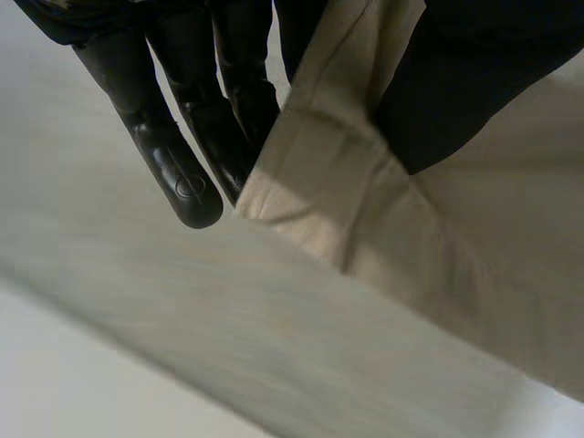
How far off is the surface at x=127, y=199 from the surface at x=302, y=276, in inches? No need to be exact. Just the number.
14
The surface at x=162, y=413 is how far from the camera, in inches? No need to be exact. Just the number.
26
What's the distance between the surface at x=162, y=413 and the surface at x=375, y=388, in inches? No need to be exact. Just the number.
15
Quick one: depth of the surface at x=180, y=400, in inches? No need to be exact. Just the number.
26
What's the z-distance of the surface at x=127, y=199 from the camera, in inches? No need to be exact. Just the number.
26
What's the as-the-crow-flies distance from the surface at x=180, y=400 to the surface at x=99, y=172, in inches? No need to be exact. Just the number.
18
Please verify whether the lens is less than 12 in from the surface at x=302, y=276. Answer yes or no.
No.
